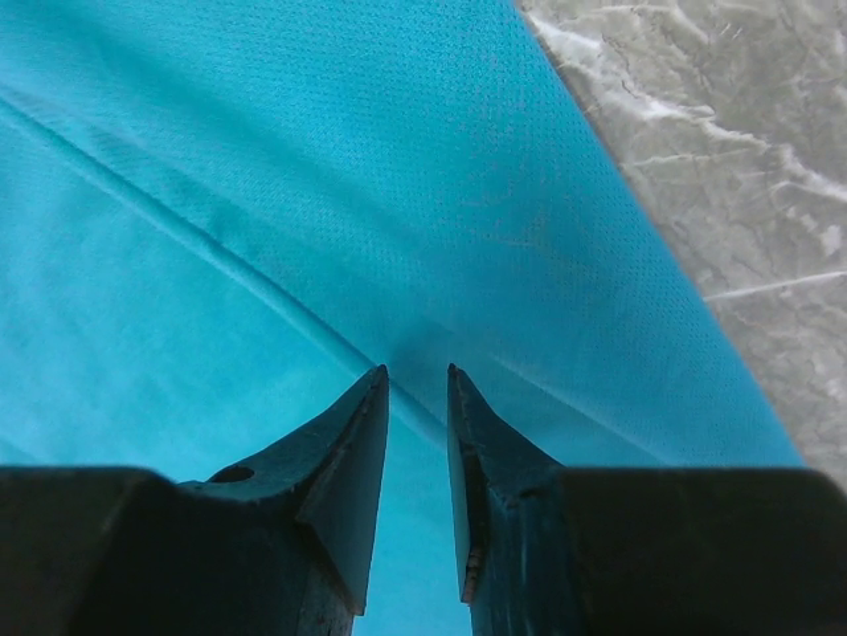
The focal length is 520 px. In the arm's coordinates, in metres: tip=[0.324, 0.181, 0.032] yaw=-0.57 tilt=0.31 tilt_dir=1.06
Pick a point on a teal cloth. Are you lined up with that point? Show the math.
Teal cloth: pixel (266, 199)
Spot straight below the gripper: (417, 354)
Gap right in the picture ≈ -0.040 m
Gap up in the picture ≈ 0.047 m
Picture right, in the arm's axes = (cos(yaw), sin(yaw)) = (cos(-0.57), sin(-0.57)) = (0.842, -0.540)
Picture up, in the arm's axes = (-sin(yaw), cos(yaw)) = (0.540, 0.842)
Move = gap right * picture right + gap up * picture up = -0.040 * (0.842, -0.540) + 0.047 * (0.540, 0.842) = (-0.008, 0.061) m
Goal = tip + move = (0.324, 0.181) + (-0.008, 0.061) = (0.316, 0.242) m
Length of the move = sqrt((-0.008)^2 + 0.061^2) = 0.062 m
Lined up (within 0.02 m)? 0.062 >= 0.02, so no
